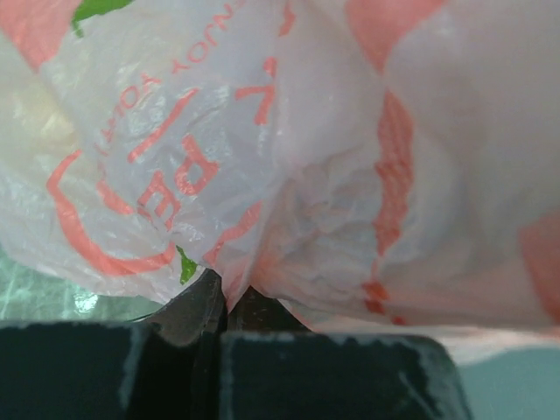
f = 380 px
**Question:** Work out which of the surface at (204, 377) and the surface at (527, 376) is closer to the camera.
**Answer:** the surface at (204, 377)

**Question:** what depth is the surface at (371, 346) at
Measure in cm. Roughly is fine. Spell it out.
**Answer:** three centimetres

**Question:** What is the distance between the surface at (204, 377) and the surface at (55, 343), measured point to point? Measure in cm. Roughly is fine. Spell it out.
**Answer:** two centimetres

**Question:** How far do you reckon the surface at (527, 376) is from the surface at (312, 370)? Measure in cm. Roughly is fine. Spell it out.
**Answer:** fifty-four centimetres

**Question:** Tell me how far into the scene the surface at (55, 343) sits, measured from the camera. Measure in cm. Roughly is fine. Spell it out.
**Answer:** three centimetres

